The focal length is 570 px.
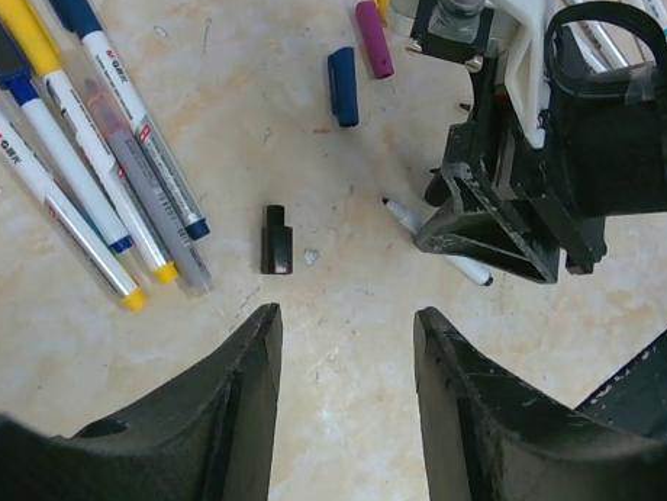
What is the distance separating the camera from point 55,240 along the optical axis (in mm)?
239

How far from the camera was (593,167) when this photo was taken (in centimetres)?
20.5

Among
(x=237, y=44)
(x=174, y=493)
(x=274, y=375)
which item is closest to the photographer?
(x=174, y=493)

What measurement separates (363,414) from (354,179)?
12.5 centimetres

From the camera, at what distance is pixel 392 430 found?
30.3 centimetres

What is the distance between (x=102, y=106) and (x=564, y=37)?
7.53 inches

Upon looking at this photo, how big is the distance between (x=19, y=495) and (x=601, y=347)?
404 millimetres

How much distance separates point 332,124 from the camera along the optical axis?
305 millimetres

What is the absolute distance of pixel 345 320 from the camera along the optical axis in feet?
0.976

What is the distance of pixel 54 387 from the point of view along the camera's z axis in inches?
9.21

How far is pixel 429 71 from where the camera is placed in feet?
1.112

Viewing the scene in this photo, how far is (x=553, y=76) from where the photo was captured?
0.652 feet

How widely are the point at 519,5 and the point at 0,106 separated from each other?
205mm

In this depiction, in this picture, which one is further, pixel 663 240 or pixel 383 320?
pixel 663 240

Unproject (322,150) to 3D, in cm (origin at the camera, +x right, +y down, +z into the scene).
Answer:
(-0.6, -5.3, 30.1)

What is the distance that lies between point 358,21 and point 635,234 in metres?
0.258

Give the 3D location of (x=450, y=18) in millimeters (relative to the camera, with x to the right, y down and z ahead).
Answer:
(34, -67, 161)

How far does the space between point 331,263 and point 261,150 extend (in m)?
0.068

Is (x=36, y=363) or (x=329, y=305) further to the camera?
(x=329, y=305)

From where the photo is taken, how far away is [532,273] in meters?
0.268

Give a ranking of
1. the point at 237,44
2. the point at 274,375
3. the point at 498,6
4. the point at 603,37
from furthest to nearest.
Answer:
the point at 603,37
the point at 237,44
the point at 498,6
the point at 274,375

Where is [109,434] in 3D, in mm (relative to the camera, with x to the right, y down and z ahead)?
(-28, 23, 70)

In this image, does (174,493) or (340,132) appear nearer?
(174,493)
